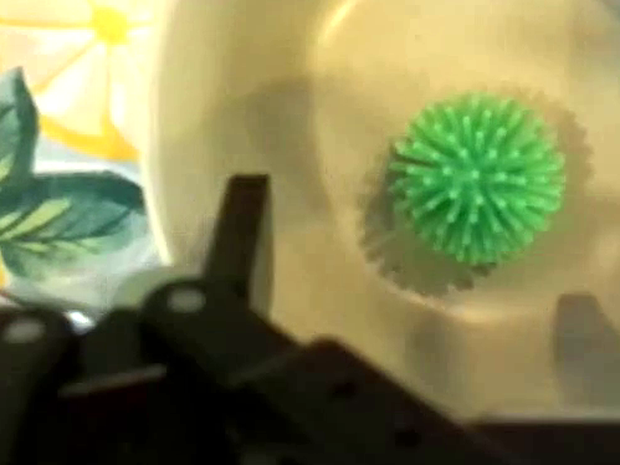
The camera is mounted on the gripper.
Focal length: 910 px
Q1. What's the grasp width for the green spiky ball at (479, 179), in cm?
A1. 3.8 cm

